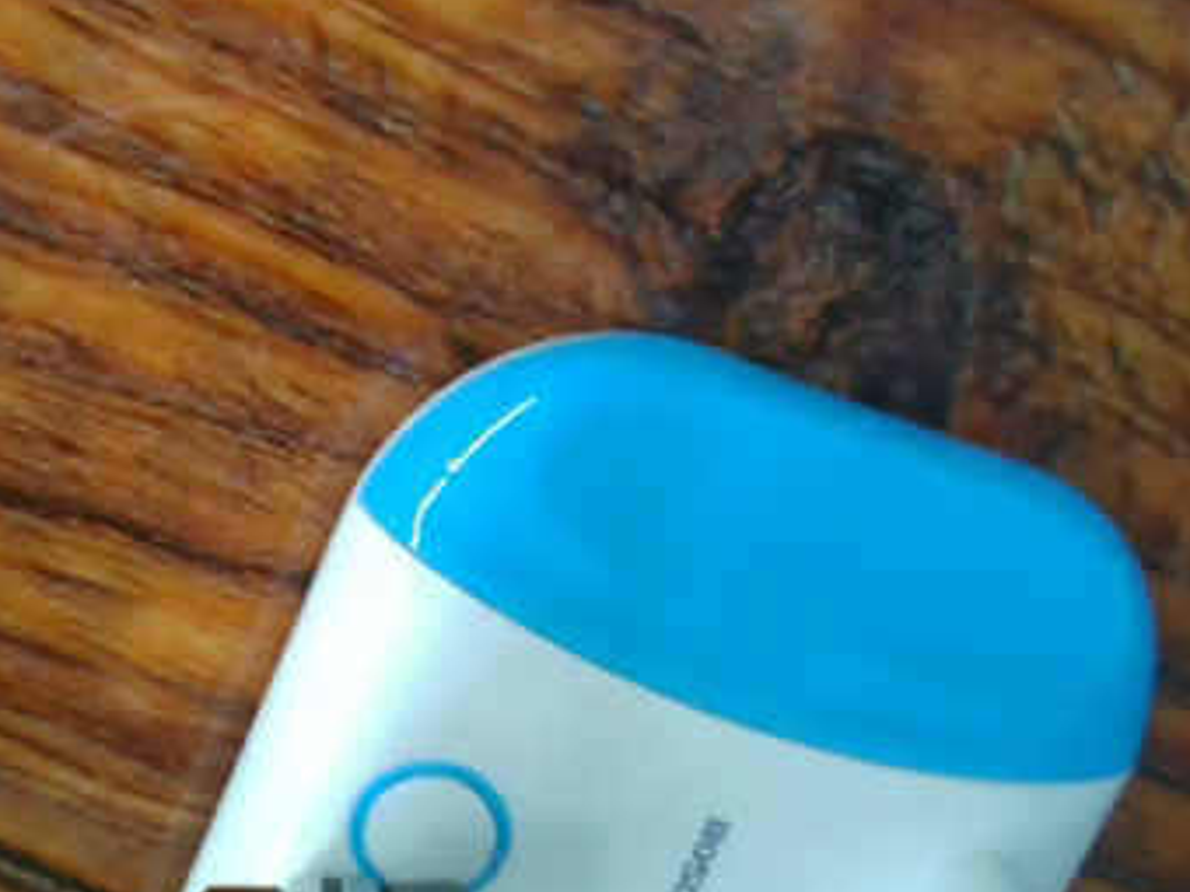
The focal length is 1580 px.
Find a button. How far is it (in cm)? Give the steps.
Pixel: (432, 820)
Edge pixels: (351, 815), (508, 832)
Size in pixels = √((508 − 351)² + (832 − 815)²) = 158 px
Actual size ≈ 2.5 cm
Distance = focal length × actual size ÷ size in pixels = 1580 × 2.5 ÷ 158 = 25.0 cm
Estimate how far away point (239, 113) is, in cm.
23.8
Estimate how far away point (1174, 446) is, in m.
0.290
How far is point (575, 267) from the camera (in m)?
0.257
